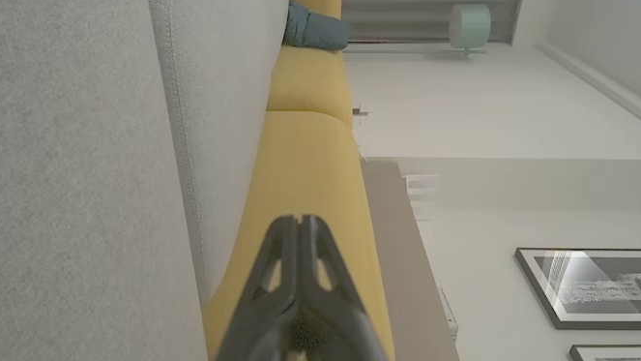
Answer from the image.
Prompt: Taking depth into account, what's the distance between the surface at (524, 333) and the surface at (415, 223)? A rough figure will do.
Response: Approx. 0.5 m

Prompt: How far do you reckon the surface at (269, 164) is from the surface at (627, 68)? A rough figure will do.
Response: Approx. 2.5 m

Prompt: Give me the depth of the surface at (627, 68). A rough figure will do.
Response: Approx. 2.8 m

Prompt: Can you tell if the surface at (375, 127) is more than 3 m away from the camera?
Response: Nope

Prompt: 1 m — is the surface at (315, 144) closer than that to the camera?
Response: Nope

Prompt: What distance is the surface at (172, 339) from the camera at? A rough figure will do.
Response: Approx. 0.4 m

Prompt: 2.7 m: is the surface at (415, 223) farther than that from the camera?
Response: Nope

